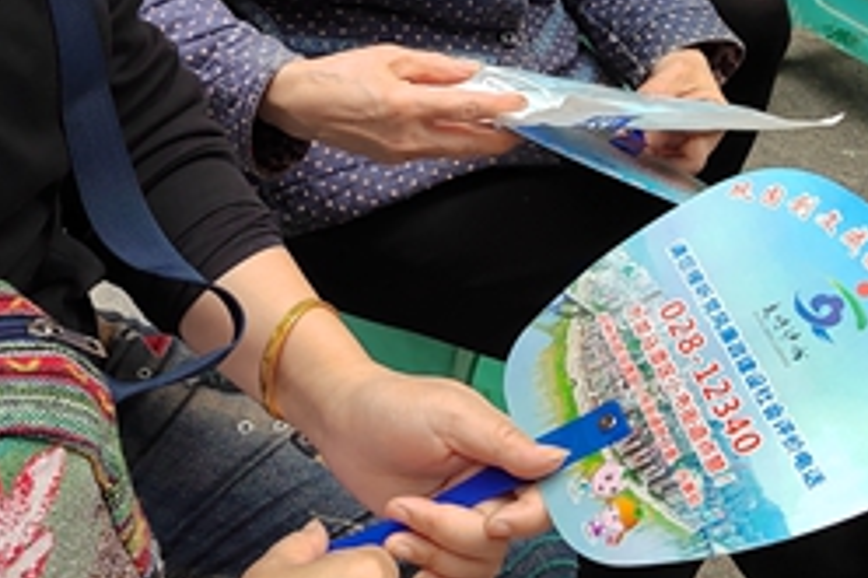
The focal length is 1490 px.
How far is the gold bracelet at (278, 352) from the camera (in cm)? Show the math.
Edge pixels: (316, 293), (266, 412)
Actual size ≈ 6.6 cm
Apparent size = √((316 - 266)² + (412 - 293)²) = 129 px
Distance = focal length · actual size / apparent size = 1490 · 6.6 / 129 = 76.2 cm
